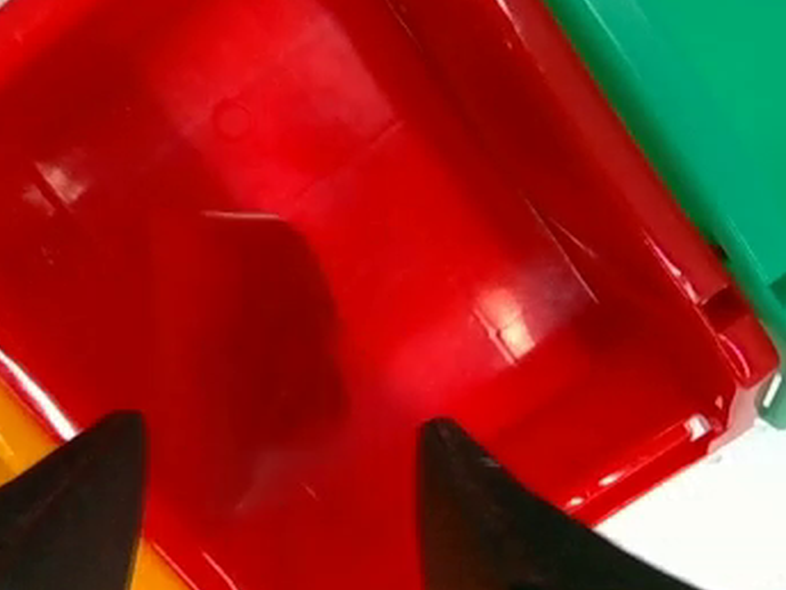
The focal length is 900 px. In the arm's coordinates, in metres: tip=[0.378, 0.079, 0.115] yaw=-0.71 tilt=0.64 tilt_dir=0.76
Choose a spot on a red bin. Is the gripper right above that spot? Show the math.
Red bin: at (295, 206)
Spot straight below the gripper: (260, 310)
Offset right in the picture ≈ 0.010 m
Offset up in the picture ≈ 0.027 m
Picture right, in the arm's axes = (cos(yaw), sin(yaw)) = (cos(-0.71), sin(-0.71)) = (0.758, -0.652)
Picture up, in the arm's axes = (-sin(yaw), cos(yaw)) = (0.652, 0.758)
Move = offset right × picture right + offset up × picture up = 0.010 × (0.758, -0.652) + 0.027 × (0.652, 0.758) = (0.025, 0.014) m
New position = tip + move = (0.378, 0.079) + (0.025, 0.014) = (0.403, 0.093) m
Distance to move = √(0.025² + 0.014²) = 0.029 m
Lined up (within 0.02 m)? 0.029 ≥ 0.02, so no
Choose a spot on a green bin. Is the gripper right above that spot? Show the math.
Green bin: at (773, 24)
Spot straight below the gripper: (260, 310)
Offset right in the picture ≈ 0.128 m
Offset up in the picture ≈ 0.073 m
Picture right, in the arm's axes = (cos(yaw), sin(yaw)) = (cos(-0.71), sin(-0.71)) = (0.758, -0.652)
Picture up, in the arm's axes = (-sin(yaw), cos(yaw)) = (0.652, 0.758)
Move = offset right × picture right + offset up × picture up = 0.128 × (0.758, -0.652) + 0.073 × (0.652, 0.758) = (0.145, -0.028) m
New position = tip + move = (0.378, 0.079) + (0.145, -0.028) = (0.523, 0.051) m
Distance to move = √(0.145² + (-0.028)²) = 0.148 m
Lined up (within 0.02 m)? 0.148 ≥ 0.02, so no
